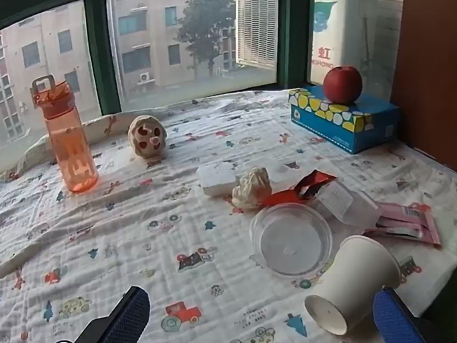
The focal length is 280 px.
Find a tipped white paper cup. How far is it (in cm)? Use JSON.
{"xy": [350, 281], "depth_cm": 23.9}
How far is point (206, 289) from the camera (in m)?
0.30
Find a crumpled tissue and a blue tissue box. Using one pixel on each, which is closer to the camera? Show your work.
Crumpled tissue: pixel (253, 187), depth ≈ 38.2 cm
Blue tissue box: pixel (343, 118), depth ≈ 51.2 cm
Compare the depths: 38.2 < 51.2
Closer: crumpled tissue
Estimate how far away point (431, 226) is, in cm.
35.1
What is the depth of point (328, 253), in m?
0.34
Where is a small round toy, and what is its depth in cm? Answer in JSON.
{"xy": [146, 136], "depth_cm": 51.0}
